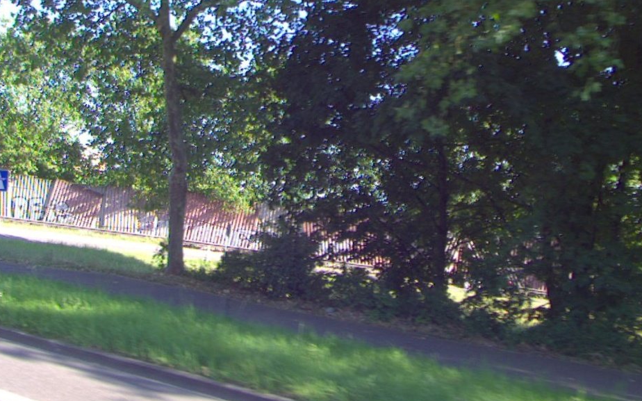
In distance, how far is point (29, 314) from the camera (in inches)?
336

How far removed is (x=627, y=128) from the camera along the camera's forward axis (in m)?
13.7

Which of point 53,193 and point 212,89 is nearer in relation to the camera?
point 212,89

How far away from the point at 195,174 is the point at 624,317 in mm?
13534

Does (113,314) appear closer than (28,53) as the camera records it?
Yes

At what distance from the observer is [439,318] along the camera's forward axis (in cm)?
1448

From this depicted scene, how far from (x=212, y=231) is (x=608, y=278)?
157ft

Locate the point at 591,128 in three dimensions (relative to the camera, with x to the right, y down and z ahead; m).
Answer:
(5.12, -1.29, 13.58)

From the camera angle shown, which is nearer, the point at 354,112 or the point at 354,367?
the point at 354,367

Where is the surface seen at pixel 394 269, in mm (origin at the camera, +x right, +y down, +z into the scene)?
(2073, 1916, 19628)

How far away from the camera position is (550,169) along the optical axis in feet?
46.8

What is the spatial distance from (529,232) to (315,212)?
7.06m

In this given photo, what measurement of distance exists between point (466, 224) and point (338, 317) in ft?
40.3

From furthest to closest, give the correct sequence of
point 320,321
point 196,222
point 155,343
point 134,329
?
point 196,222 > point 320,321 > point 134,329 > point 155,343

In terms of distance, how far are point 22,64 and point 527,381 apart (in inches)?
585

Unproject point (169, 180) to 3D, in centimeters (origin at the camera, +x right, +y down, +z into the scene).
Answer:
(-399, -51, 1785)

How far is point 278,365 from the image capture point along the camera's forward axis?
280 inches

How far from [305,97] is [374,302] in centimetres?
492

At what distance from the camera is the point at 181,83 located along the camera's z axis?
1871 cm

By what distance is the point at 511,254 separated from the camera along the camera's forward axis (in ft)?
47.5

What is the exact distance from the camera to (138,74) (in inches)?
779

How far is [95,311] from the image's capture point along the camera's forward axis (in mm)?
9048

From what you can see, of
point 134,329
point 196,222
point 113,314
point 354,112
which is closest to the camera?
point 134,329
